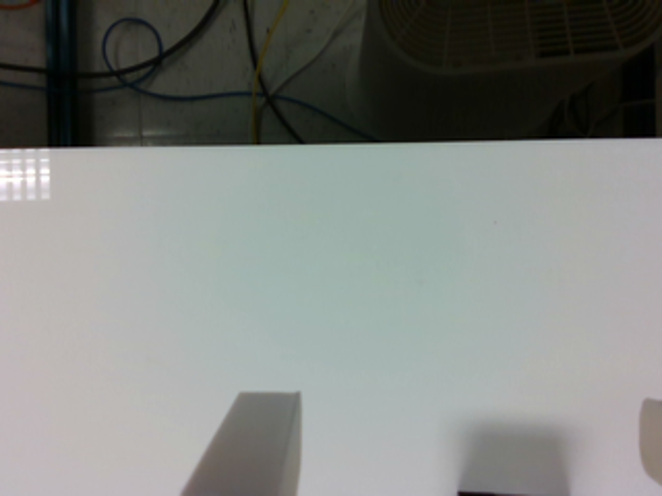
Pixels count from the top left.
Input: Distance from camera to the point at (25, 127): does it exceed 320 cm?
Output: No
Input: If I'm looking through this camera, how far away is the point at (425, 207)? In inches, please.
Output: 12.7 in
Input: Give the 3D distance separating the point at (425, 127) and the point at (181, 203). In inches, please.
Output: 33.1 in
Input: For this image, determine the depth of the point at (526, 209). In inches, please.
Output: 12.7 in
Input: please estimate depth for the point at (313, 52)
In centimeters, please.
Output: 128.4 cm
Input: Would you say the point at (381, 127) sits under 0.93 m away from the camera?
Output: No
